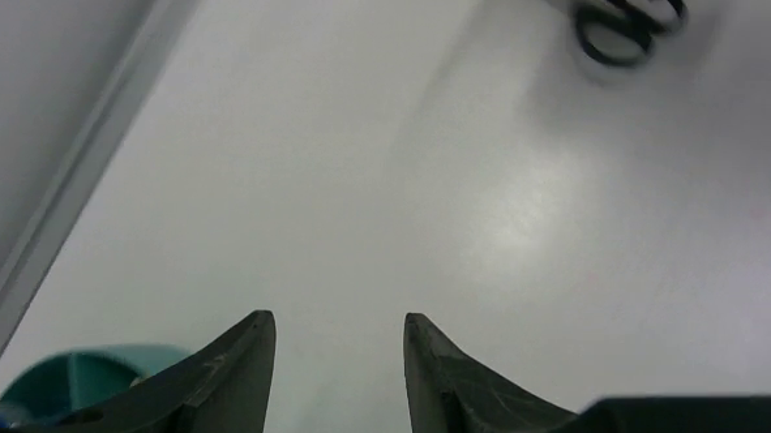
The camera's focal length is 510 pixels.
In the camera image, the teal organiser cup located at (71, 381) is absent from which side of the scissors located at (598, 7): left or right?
Right

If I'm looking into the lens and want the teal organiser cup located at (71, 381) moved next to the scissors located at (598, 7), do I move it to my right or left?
Left

